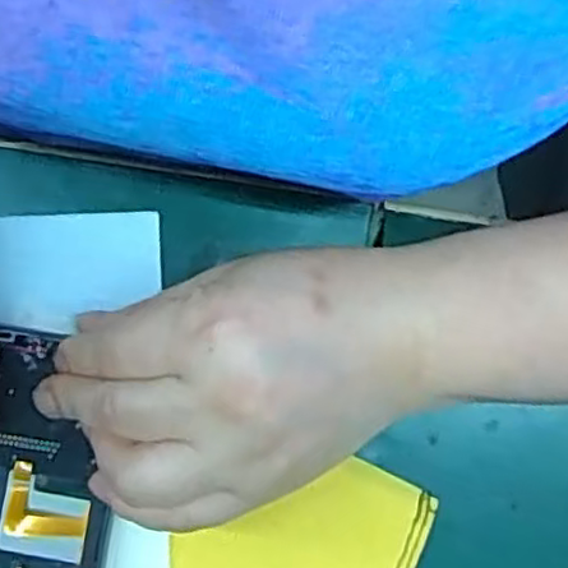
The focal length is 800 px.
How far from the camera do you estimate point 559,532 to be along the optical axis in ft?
1.059

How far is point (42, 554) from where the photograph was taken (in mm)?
290

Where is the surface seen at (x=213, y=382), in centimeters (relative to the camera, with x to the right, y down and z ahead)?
(-2.1, 2.8, 23.5)

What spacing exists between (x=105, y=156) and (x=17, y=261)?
58 mm

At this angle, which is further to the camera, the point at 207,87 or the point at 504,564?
the point at 504,564

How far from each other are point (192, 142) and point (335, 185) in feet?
0.151

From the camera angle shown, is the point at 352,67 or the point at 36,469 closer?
the point at 352,67

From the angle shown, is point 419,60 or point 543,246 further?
point 543,246

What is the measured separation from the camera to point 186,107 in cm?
22.3

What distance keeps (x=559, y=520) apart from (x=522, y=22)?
204mm

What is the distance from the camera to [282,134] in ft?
0.742

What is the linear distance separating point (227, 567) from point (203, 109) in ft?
0.558

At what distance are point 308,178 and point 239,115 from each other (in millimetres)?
34

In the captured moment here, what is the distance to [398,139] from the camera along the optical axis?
22.6cm

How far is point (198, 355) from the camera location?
235 millimetres

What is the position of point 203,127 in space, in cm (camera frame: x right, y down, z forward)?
(-2.4, -4.6, 23.0)

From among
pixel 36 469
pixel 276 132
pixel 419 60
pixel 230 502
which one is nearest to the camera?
pixel 419 60

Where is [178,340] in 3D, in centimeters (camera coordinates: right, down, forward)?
(-3.2, 1.6, 24.0)

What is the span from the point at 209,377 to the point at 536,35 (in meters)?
0.126

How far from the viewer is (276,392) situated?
24.1 centimetres

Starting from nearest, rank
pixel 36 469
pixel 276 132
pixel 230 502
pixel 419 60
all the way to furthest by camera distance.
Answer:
pixel 419 60 < pixel 276 132 < pixel 230 502 < pixel 36 469

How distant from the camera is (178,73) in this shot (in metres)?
0.214

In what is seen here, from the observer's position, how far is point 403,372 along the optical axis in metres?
0.268
